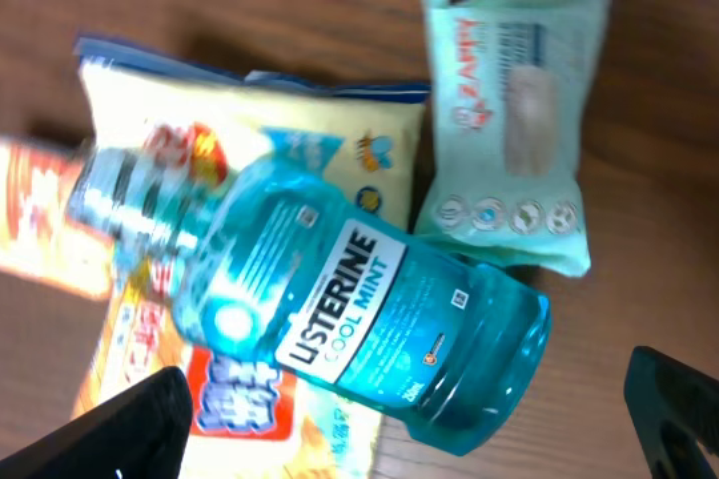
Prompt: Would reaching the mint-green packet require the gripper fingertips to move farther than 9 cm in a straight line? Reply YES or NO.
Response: YES

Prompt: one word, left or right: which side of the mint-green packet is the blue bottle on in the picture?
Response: Left

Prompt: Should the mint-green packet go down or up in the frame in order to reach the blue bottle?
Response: Down

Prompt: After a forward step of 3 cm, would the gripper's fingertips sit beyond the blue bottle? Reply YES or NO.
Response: NO

